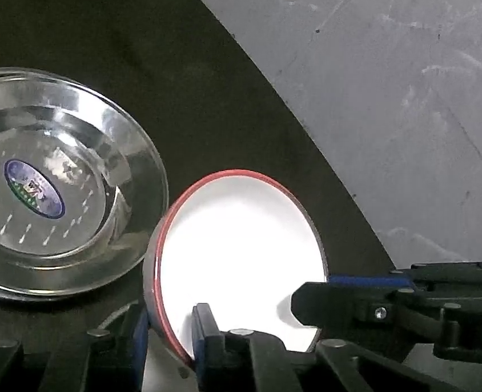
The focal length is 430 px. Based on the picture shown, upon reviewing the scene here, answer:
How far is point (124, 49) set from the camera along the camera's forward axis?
1.253ft

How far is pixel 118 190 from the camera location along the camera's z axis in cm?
27.1

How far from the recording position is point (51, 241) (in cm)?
23.1

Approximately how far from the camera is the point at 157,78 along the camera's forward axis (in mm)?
384

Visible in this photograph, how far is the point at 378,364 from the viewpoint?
0.291 ft

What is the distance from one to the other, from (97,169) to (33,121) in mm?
55

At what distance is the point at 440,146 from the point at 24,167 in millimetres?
361

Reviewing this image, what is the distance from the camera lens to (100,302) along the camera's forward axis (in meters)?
0.24

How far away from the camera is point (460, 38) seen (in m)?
0.34

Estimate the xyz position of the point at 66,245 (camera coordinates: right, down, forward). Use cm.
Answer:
(-10.2, 2.9, 23.5)

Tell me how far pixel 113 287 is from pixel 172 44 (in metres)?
0.29

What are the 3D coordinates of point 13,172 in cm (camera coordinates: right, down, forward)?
(-14.1, -1.6, 23.9)

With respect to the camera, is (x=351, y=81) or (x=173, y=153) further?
(x=351, y=81)

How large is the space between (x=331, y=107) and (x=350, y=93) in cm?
2.8

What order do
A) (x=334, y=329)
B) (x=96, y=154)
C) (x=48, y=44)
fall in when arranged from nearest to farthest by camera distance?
1. (x=334, y=329)
2. (x=96, y=154)
3. (x=48, y=44)

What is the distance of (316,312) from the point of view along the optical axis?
0.606ft

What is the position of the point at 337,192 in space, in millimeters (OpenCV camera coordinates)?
(102, -4, 446)

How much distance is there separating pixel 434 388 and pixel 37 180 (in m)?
0.25

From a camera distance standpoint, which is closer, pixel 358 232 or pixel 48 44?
pixel 48 44

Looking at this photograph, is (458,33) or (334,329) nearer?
(334,329)

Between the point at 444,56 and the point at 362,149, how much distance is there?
135 mm

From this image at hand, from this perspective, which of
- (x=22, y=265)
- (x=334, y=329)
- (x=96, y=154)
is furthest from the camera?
(x=96, y=154)

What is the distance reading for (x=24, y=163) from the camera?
0.25m
